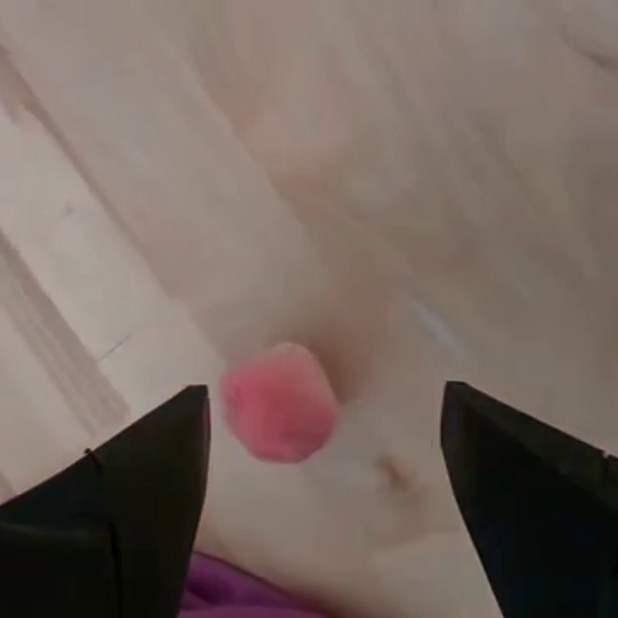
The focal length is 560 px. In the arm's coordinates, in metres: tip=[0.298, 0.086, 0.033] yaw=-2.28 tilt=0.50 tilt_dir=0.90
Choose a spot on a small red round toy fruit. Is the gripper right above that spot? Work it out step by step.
Small red round toy fruit: pixel (280, 409)
Going straight down, the gripper lands at: (377, 346)
Gap right in the image ≈ -0.015 m
Gap up in the image ≈ -0.010 m
Image right, in the arm's axes = (cos(yaw), sin(yaw)) = (cos(-2.28), sin(-2.28)) = (-0.651, -0.759)
Image up, in the arm's axes = (-sin(yaw), cos(yaw)) = (0.759, -0.651)
Move = gap right * image right + gap up * image up = -0.015 * (-0.651, -0.759) + (-0.010) * (0.759, -0.651) = (0.002, 0.018) m
Target = tip + move = (0.298, 0.086) + (0.002, 0.018) = (0.300, 0.104) m
Distance to move = sqrt(0.002^2 + 0.018^2) = 0.018 m
Lined up (within 0.02 m)? 0.018 < 0.02, so yes
